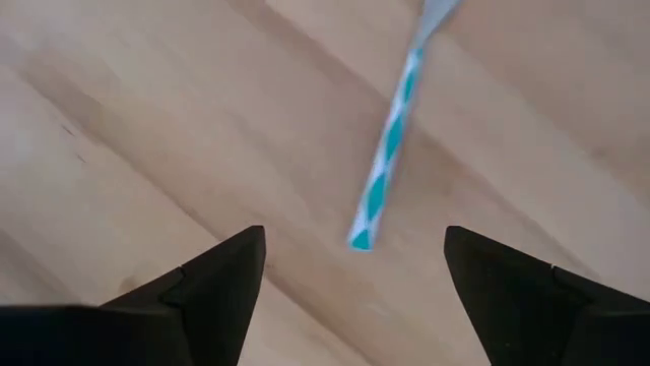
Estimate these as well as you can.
Q1. Would the gripper have to move left or right to meet the teal-patterned knife?
A1. right

Q2. How far to go forward till I'm level with the teal-patterned knife?
A2. approx. 0.084 m

